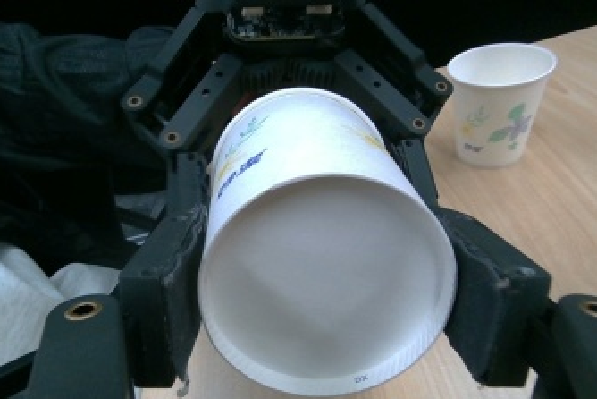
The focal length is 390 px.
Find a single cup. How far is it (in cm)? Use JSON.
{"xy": [503, 101], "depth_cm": 27.8}
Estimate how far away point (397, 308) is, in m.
0.079
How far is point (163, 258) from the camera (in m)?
0.072
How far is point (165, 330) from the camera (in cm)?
6.8
